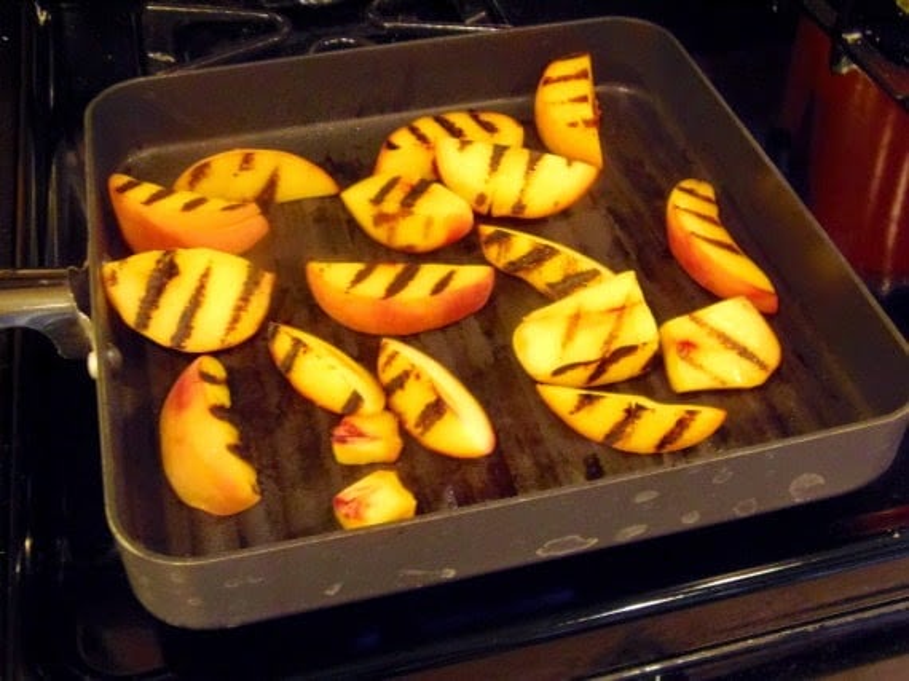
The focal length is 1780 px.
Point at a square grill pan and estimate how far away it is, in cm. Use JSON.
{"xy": [533, 453], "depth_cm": 60.6}
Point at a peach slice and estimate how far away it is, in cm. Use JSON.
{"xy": [399, 294], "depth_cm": 63.8}
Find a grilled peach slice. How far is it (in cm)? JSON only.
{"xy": [632, 420], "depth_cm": 60.1}
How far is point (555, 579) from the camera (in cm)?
58.4
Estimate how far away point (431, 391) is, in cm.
60.8
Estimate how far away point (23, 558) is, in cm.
55.7
